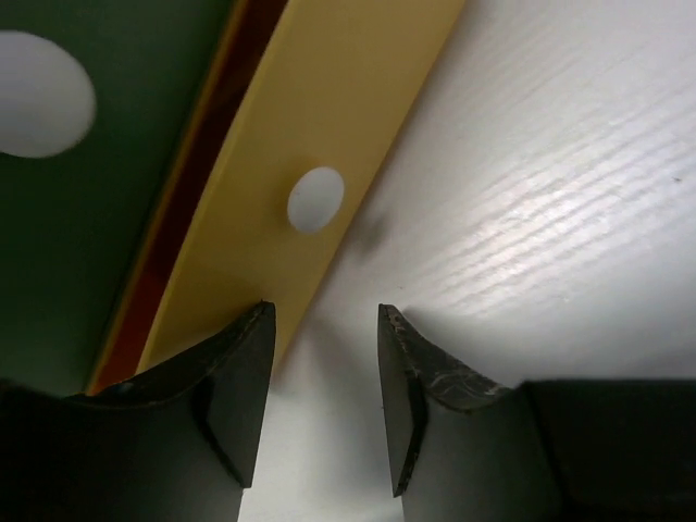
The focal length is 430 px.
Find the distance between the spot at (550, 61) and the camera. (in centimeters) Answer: 13.4 cm
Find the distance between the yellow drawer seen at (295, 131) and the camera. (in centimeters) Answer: 10.5 cm
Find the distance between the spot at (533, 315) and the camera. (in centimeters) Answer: 13.5 cm
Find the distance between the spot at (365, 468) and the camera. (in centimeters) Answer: 16.5 cm
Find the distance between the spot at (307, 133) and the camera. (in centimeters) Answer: 10.8 cm
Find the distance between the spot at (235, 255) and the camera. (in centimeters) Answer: 11.4 cm
